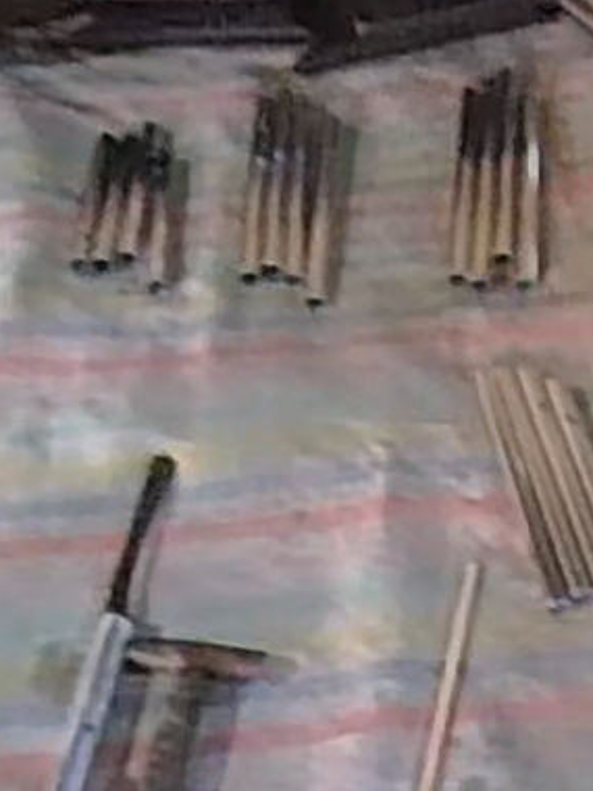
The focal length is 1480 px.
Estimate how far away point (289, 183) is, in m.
0.670
